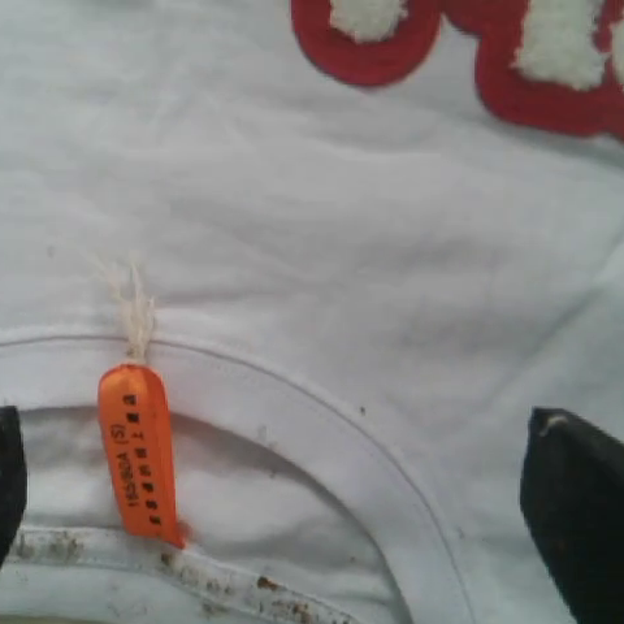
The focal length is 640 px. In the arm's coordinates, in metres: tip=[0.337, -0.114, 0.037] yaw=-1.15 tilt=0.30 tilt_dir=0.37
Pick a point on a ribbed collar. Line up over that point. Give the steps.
Ribbed collar: pixel (274, 397)
Going straight down, the gripper lands at: (274, 393)
Offset right in the image ≈ 0.000 m
Offset up in the image ≈ -0.001 m
Image right, in the arm's axes = (cos(yaw), sin(yaw)) = (cos(-1.15), sin(-1.15)) = (0.408, -0.913)
Image up, in the arm's axes = (-sin(yaw), cos(yaw)) = (0.913, 0.408)
Move = offset right × image right + offset up × image up = 0.000 × (0.408, -0.913) + (-0.001) × (0.913, 0.408) = (-0.001, 0.000) m
Goal = tip + move = (0.337, -0.114) + (-0.001, 0.000) = (0.336, -0.114) m
Distance to move = √((-0.001)² + 0.000²) = 0.001 m
Lined up to begin with (within 0.02 m)? 0.001 < 0.02, so yes
